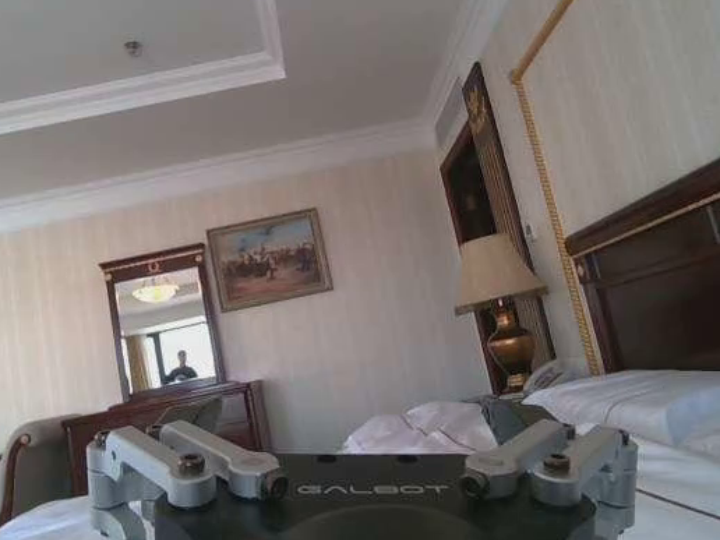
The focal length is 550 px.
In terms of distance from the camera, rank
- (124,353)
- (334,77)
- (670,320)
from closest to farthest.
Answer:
1. (670,320)
2. (334,77)
3. (124,353)

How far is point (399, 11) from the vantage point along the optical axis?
2.73m

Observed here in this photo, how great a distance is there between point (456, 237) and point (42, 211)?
9.778 ft

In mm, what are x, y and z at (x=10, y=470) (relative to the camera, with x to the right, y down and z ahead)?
(-1912, 1102, 2831)

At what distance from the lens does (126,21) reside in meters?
2.46

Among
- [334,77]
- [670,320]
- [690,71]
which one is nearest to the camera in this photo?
[690,71]

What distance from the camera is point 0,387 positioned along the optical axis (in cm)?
360.0

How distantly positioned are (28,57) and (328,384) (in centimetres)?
256.5

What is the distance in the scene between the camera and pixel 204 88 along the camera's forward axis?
297.2 cm

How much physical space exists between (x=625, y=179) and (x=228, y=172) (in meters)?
2.82

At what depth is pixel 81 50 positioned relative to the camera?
101.58 inches

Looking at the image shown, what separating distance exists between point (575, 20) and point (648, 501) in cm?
183.7

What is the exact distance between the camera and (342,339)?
378.4cm

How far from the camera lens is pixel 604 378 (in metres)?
1.71

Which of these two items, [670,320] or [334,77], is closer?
[670,320]

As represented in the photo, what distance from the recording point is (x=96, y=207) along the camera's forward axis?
3.85 m

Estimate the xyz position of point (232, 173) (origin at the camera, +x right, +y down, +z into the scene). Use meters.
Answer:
(-0.931, -0.698, 3.939)

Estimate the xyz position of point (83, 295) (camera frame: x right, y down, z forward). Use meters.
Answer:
(-1.960, 0.179, 3.737)

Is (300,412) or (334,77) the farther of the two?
(300,412)

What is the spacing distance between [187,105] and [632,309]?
98.90 inches

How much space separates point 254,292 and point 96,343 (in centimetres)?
115.7

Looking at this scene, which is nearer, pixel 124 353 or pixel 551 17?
pixel 551 17

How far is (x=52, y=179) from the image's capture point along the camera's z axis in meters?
3.60
